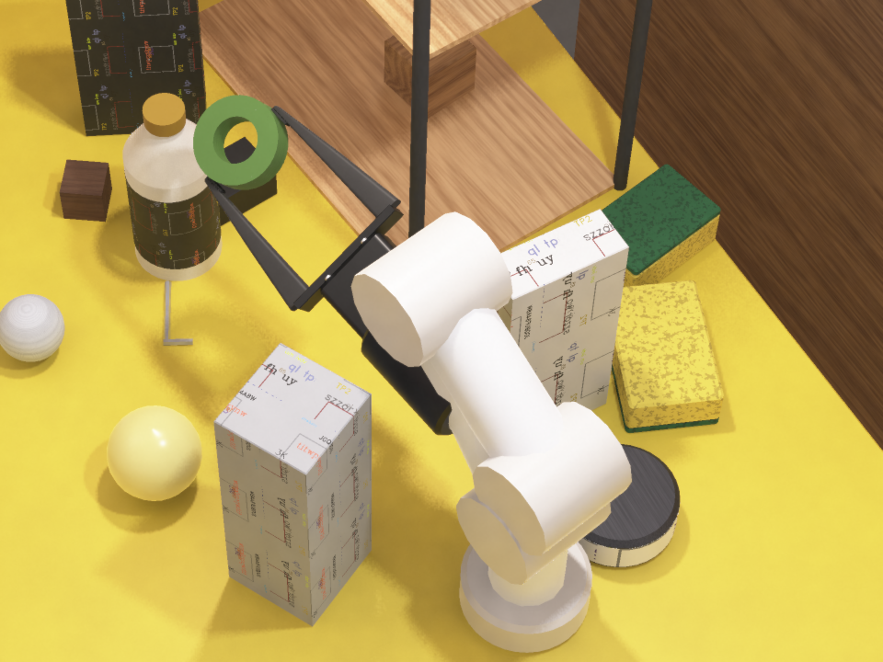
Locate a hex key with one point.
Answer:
(167, 320)

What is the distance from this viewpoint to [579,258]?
1594 millimetres

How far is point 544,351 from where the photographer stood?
1651 mm

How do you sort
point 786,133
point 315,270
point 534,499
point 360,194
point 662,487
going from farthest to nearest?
point 786,133, point 315,270, point 662,487, point 360,194, point 534,499

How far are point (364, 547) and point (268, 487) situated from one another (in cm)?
15.7

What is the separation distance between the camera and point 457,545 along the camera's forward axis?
1.688 meters

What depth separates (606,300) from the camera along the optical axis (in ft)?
5.383

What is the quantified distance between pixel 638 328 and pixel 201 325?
1.064ft

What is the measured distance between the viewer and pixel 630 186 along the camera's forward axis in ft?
6.153

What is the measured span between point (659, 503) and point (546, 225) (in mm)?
278

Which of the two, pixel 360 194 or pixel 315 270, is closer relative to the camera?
pixel 360 194

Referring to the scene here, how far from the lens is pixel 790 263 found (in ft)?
7.804

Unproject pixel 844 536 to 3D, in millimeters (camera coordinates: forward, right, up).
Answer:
(1699, 285, -145)

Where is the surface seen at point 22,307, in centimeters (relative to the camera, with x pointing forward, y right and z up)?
(173.5, -30.2, 1.7)

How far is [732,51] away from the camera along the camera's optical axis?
2304 millimetres

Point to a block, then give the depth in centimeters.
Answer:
(86, 190), 181.9 centimeters

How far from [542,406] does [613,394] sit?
0.895 ft

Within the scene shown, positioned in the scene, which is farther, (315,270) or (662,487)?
(315,270)

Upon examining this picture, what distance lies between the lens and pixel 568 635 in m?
1.640
